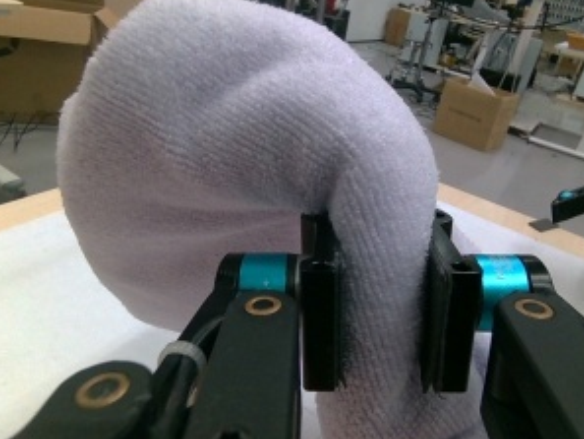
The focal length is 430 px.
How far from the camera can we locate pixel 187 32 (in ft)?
0.270

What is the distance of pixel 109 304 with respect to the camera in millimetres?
314

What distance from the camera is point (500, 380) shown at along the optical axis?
0.070m

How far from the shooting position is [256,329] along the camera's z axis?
65 millimetres

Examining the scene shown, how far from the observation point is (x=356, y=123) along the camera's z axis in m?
0.079

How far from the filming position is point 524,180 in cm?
231.6

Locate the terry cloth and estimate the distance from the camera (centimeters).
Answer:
(238,150), 8.4 centimeters

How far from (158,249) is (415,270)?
0.064 metres

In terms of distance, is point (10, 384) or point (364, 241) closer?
point (364, 241)

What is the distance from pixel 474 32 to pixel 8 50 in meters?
3.589

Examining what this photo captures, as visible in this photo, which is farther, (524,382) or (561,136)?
(561,136)

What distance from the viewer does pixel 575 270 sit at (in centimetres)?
43.0

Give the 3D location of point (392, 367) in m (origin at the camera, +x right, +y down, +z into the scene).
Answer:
(0.020, 0.029, 0.082)

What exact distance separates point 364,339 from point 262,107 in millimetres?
49

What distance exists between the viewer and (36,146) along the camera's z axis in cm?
191.6

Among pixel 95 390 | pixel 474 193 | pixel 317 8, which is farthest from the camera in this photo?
pixel 317 8

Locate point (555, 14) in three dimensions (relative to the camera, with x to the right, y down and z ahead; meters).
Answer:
(2.073, -1.612, 3.149)

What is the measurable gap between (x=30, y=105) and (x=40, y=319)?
6.930 feet
